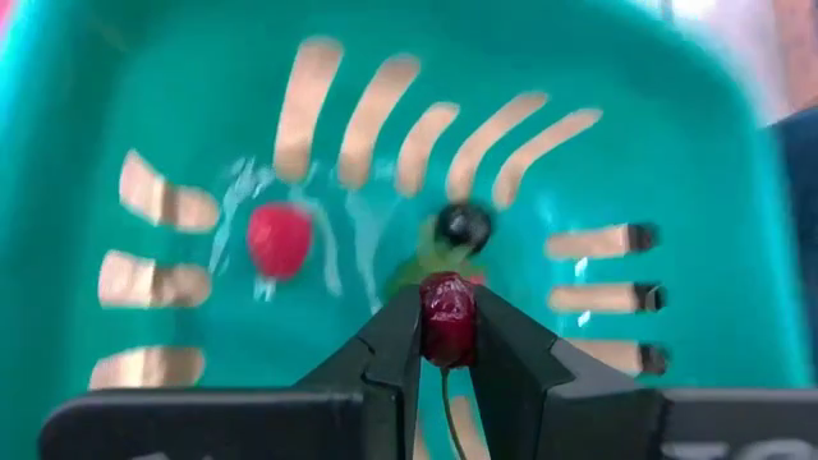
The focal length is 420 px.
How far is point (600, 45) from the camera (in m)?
0.12
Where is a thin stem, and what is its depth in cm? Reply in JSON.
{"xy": [447, 409], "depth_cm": 17.2}
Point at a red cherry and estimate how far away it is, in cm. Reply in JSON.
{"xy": [279, 229], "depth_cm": 14.9}
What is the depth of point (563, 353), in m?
0.07
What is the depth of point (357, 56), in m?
0.12
